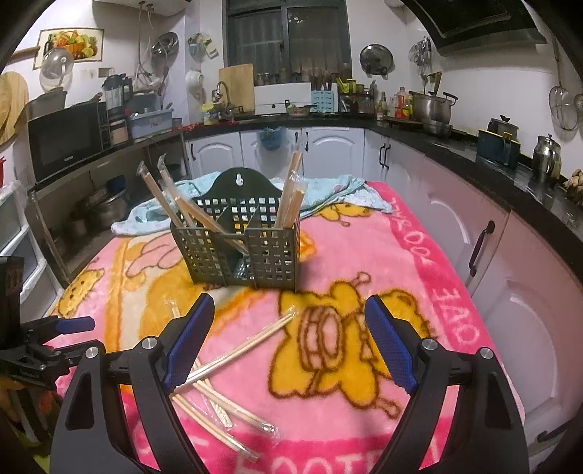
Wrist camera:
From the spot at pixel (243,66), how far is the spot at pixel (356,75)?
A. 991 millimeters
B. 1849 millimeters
A
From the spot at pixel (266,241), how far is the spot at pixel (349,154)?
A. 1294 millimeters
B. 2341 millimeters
A
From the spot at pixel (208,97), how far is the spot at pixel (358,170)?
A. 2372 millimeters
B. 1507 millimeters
B
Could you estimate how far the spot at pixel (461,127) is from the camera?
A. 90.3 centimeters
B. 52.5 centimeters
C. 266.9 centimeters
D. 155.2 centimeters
A
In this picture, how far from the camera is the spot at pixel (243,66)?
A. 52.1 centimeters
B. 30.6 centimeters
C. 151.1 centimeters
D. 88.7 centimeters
C
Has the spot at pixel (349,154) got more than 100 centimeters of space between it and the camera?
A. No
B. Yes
B
